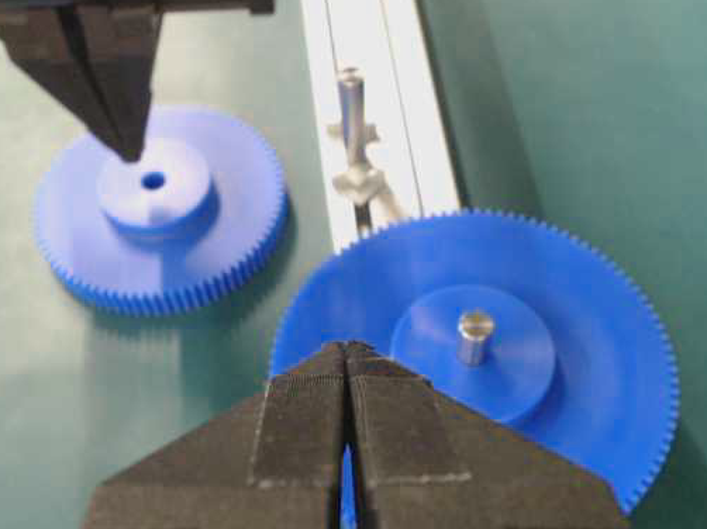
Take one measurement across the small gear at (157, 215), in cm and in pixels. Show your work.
Real size ≈ 12.1 cm
Edge pixels: (45, 258), (280, 168)
Size in pixels = √((280 - 45)² + (258 - 168)²) = 252 px
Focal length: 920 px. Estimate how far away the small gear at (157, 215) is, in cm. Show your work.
Distance = focal length × real size / size in pixels = 920 × 12.1 / 252 = 44.2 cm
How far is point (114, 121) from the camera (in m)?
0.35
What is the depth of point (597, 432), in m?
0.33
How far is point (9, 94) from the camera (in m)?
0.53
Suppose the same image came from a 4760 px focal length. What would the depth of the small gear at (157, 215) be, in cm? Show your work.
Distance = focal length × real size / size in pixels = 4760 × 12.1 / 252 = 228.6 cm
